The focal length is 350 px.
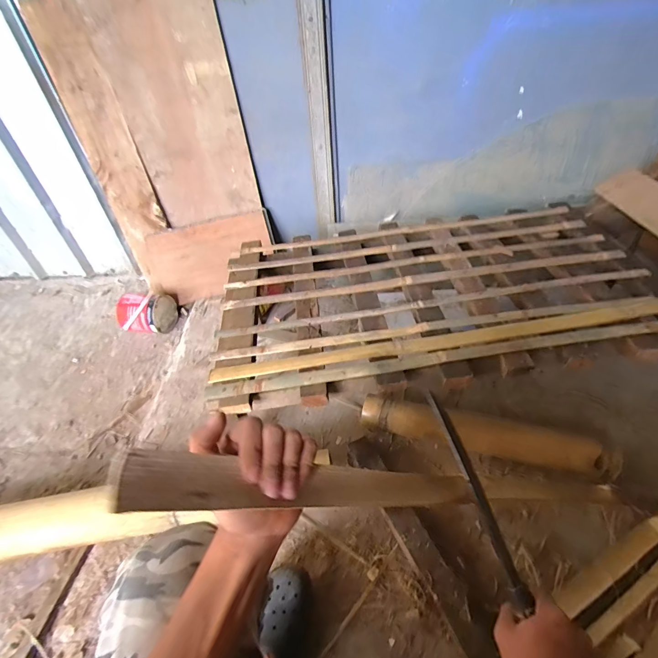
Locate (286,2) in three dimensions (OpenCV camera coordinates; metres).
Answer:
(-0.134, -1.037, 1.119)

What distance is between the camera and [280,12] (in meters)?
1.13

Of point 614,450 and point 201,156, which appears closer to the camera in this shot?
point 614,450

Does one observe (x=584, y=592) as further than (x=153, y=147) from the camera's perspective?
No

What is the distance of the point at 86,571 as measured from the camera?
2.657 feet

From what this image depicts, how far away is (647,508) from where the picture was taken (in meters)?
0.80

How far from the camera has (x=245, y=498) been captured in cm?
27.2

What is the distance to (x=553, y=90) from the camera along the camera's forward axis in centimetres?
113.8

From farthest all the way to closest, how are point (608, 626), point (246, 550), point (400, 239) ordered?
point (400, 239), point (608, 626), point (246, 550)

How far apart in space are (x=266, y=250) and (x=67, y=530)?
0.90 meters

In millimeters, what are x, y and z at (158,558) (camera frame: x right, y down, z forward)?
(-170, 229, 351)

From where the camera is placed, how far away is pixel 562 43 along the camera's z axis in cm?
106.4

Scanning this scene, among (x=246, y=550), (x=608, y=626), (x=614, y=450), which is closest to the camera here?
(x=246, y=550)

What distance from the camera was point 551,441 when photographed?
829mm

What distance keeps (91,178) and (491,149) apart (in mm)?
1549

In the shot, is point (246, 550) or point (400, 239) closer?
point (246, 550)

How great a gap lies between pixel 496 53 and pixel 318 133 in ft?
2.00

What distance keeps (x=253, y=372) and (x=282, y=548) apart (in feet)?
1.34

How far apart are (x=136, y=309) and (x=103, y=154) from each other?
0.56m

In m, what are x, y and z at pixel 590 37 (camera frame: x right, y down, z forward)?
(0.774, -0.863, 1.042)

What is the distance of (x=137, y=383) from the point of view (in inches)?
49.70

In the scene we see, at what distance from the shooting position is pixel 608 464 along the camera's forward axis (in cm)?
78.7

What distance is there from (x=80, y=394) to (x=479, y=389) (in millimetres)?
1357
